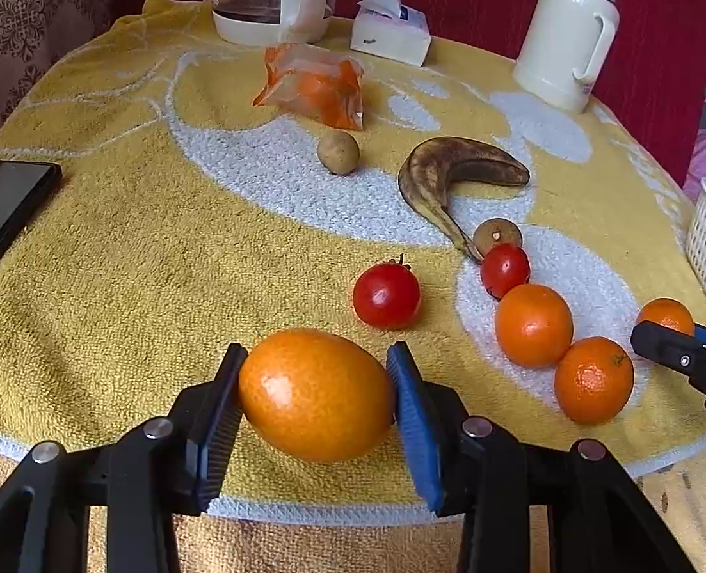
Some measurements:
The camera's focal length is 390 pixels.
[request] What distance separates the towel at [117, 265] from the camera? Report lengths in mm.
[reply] 158
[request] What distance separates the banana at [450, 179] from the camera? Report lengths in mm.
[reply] 242
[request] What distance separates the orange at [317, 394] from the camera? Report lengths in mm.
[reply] 92
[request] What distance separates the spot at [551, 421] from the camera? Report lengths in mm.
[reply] 154
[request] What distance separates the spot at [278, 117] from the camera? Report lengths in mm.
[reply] 272
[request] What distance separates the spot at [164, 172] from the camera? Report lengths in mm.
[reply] 209
